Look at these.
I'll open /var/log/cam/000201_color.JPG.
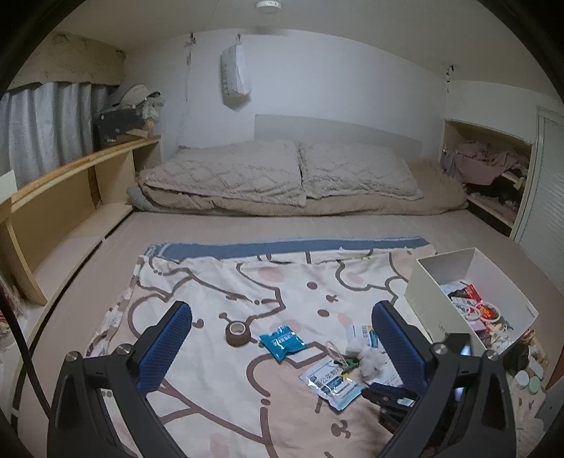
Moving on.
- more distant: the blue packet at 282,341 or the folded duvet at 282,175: the folded duvet
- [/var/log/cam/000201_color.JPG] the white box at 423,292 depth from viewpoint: 399 mm
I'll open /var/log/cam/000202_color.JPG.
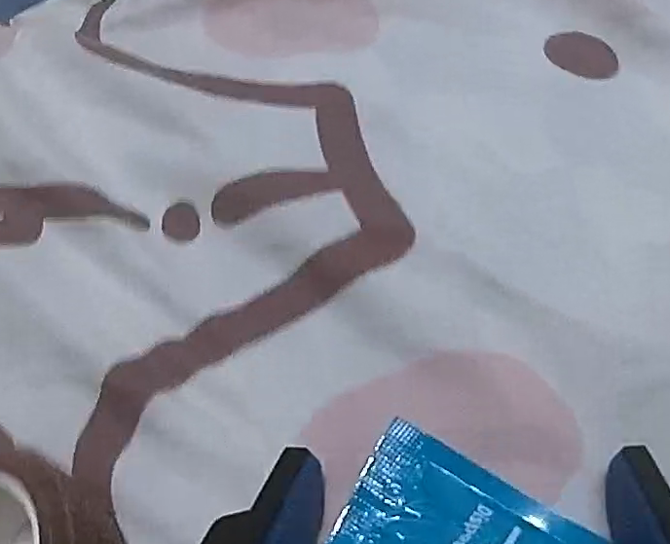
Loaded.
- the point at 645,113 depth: 163 mm
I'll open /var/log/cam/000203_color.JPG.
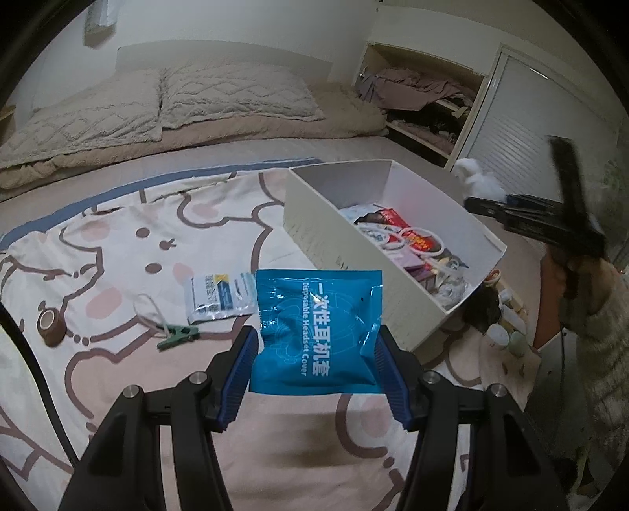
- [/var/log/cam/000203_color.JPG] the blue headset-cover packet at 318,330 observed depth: 103 mm
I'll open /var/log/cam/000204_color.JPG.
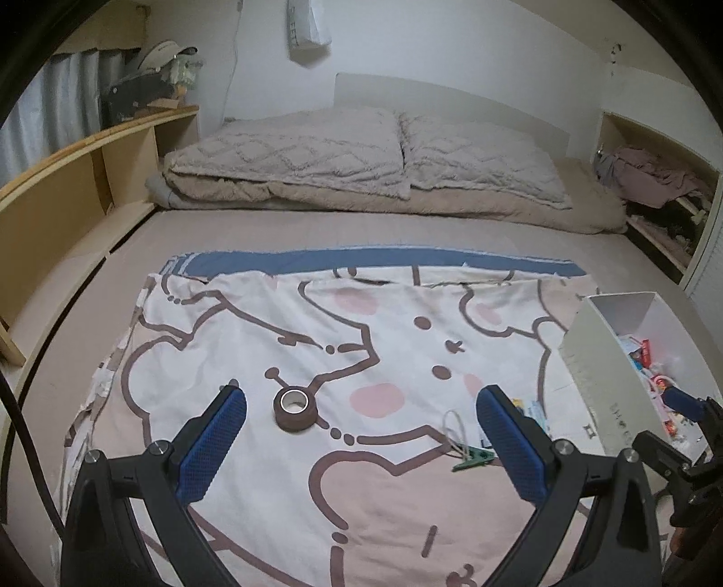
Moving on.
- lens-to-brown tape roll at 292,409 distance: 267 mm
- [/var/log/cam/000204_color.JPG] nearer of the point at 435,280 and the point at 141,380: the point at 141,380
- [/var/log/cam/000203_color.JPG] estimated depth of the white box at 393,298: 251 mm
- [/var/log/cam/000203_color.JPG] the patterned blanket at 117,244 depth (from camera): 291 mm
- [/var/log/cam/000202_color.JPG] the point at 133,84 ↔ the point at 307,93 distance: 63 mm
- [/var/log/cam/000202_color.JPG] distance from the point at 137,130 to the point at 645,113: 158 mm
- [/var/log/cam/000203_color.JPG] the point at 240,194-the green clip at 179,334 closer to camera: the green clip at 179,334
